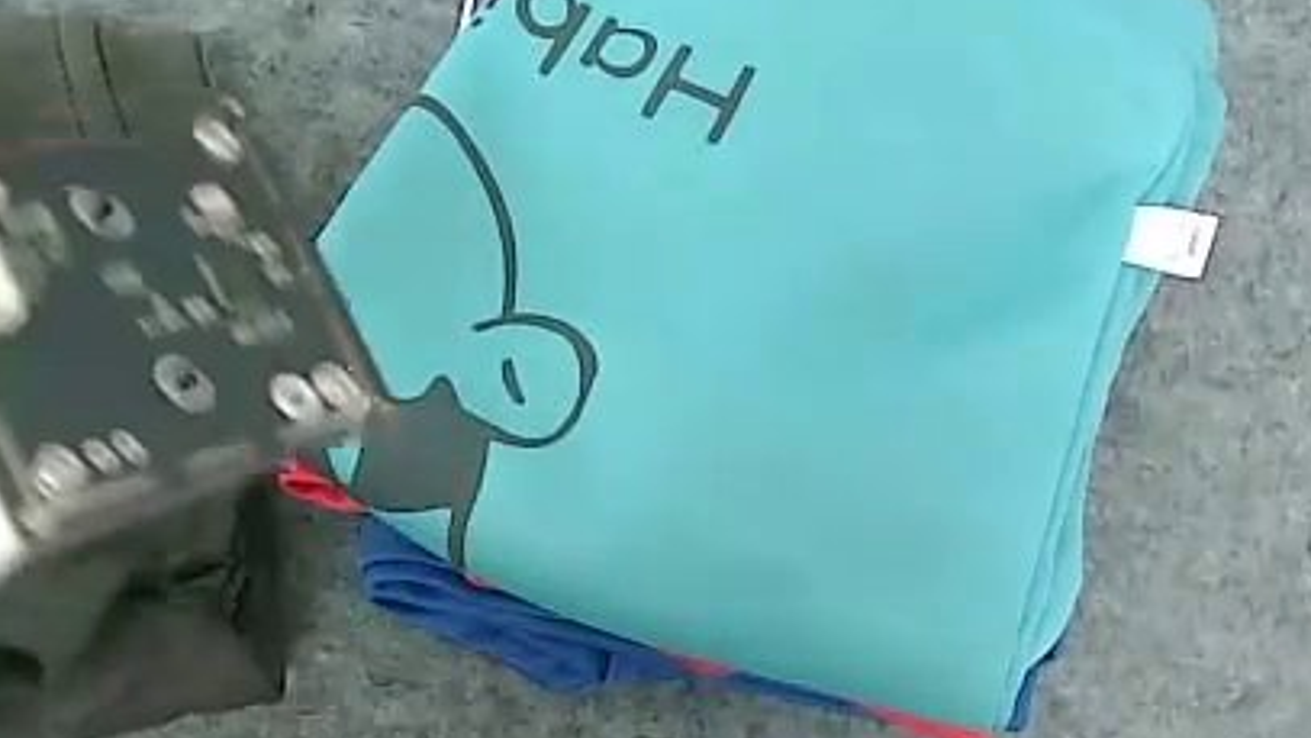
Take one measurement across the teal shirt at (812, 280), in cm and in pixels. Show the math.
Actual size ≈ 13.5 cm
Edges: (398, 124), (1109, 392)
Size in the image = sqrt((1109 - 398)^2 + (392 - 124)^2) = 760 px
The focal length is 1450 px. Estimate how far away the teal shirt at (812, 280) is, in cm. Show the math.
Distance from the camera = focal length * actual size / size in the image = 1450 * 13.5 / 760 = 25.8 cm
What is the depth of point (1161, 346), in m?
0.349
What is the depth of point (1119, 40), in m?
0.274
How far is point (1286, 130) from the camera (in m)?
0.367
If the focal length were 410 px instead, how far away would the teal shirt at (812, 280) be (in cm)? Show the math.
Distance from the camera = focal length * actual size / size in the image = 410 * 13.5 / 760 = 7.3 cm
